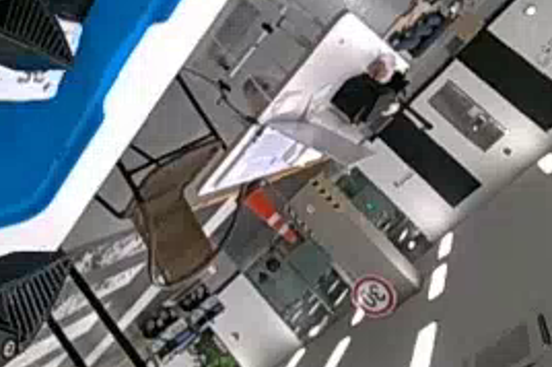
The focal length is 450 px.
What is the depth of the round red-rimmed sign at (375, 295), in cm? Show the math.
Real size: about 44.2 cm
Edges: (353, 295), (396, 295)
Size in pixels = 396 - 353 = 43 px
Depth = focal length * real size / size in pixels = 450 * 44.2 / 43 = 462.6 cm
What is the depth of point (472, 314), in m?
4.905
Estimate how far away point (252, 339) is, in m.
9.410
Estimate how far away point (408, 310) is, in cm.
681.7
